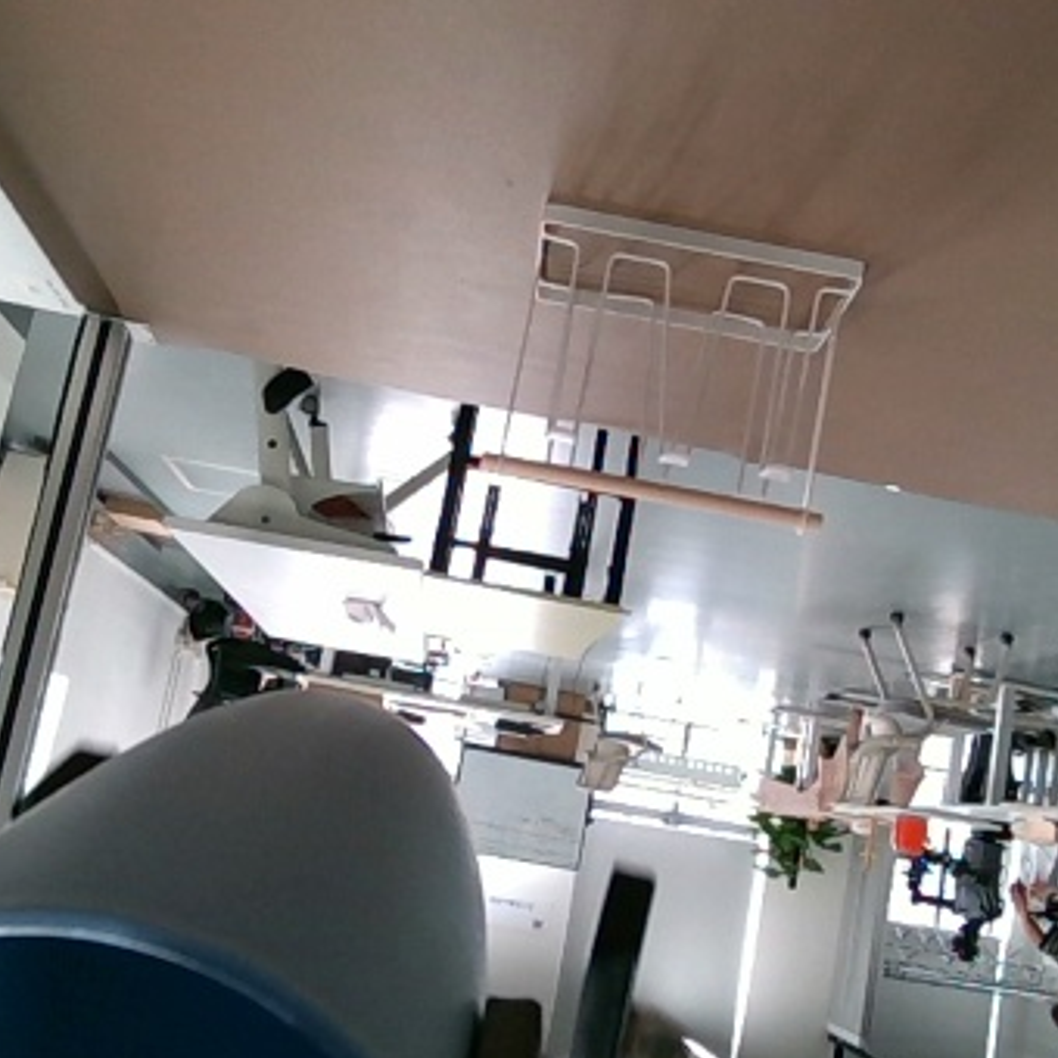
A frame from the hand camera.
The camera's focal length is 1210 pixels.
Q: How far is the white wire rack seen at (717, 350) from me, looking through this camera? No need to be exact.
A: Its depth is about 40 in.
